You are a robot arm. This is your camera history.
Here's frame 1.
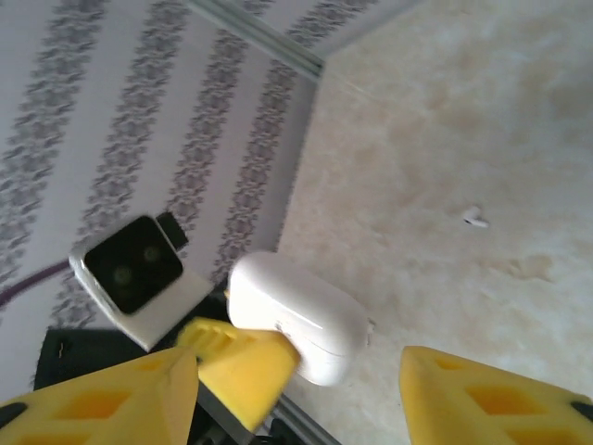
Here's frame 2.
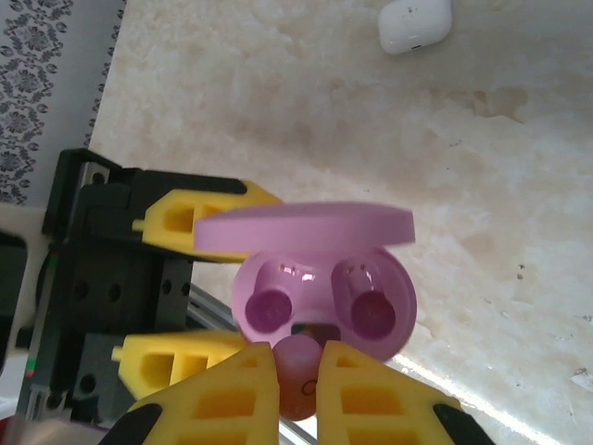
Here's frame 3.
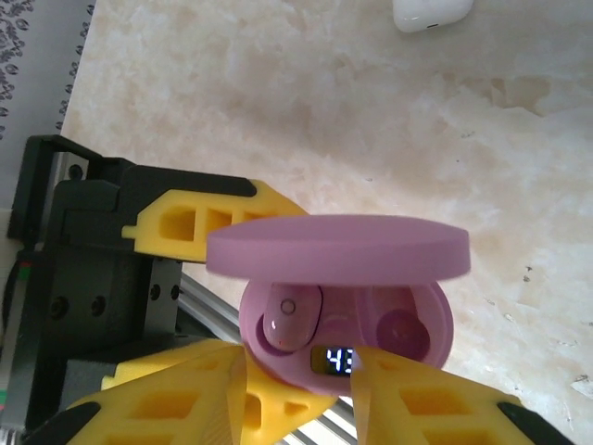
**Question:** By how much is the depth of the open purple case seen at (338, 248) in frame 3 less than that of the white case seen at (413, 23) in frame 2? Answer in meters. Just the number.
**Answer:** 0.236

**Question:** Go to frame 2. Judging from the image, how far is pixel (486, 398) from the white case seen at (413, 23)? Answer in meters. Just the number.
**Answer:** 0.312

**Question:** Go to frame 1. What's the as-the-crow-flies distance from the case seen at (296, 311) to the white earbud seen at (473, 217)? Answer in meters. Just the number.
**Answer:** 0.363

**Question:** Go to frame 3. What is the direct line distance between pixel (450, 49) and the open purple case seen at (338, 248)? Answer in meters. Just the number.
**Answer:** 0.290

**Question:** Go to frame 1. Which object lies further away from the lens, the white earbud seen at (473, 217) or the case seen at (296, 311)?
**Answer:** white earbud

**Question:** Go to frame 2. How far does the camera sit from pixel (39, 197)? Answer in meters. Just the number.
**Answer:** 0.578

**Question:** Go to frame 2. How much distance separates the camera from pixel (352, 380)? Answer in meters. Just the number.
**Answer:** 0.072

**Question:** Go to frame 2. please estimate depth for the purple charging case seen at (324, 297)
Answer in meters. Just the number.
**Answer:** 0.111

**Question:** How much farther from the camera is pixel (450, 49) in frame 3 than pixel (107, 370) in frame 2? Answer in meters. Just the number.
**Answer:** 0.173

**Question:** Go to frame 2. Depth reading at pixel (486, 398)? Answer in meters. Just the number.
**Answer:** 0.288

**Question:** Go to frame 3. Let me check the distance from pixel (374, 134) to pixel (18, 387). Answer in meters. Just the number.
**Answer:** 0.289

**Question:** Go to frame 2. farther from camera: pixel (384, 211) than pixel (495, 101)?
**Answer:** no

